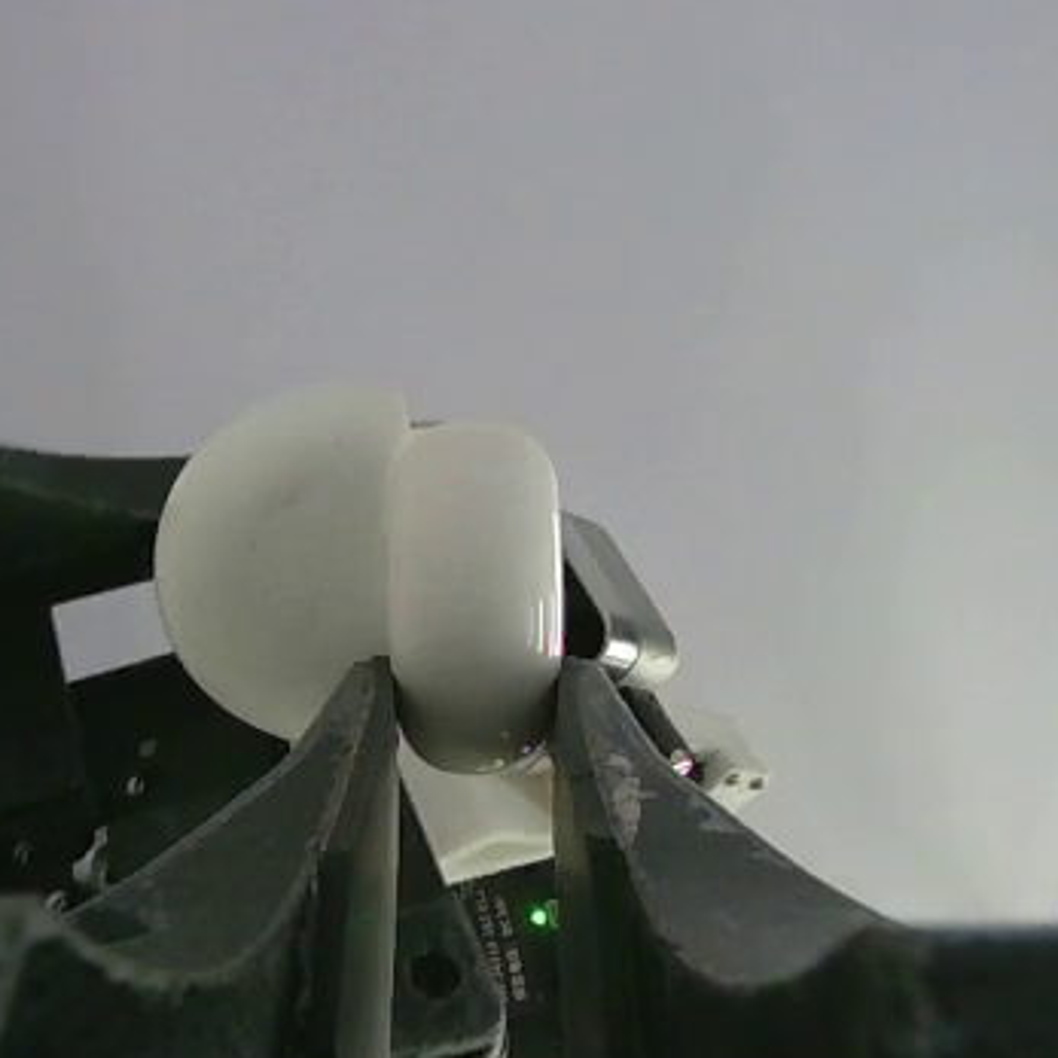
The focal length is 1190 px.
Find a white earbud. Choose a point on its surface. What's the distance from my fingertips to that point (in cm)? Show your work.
Where the fingertips would meet: at (475, 685), depth ~ 14.9 cm
White earbud: at (330, 535), depth ~ 14.2 cm
Ahead = object depth - fingertip depth = 14.2 - 14.9 = -0.7 cm
Right of the fingertips ~ -1.7 cm
Down from the fingertips ~ -1.9 cm
Total distance = sqrt(ahead**2 + right**2 + down**2) = sqrt((-0.7)**2 + (-1.7)**2 + (-1.9)**2) = 2.6 cm
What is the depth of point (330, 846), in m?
0.091
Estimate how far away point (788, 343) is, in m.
0.793
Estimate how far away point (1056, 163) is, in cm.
81.3
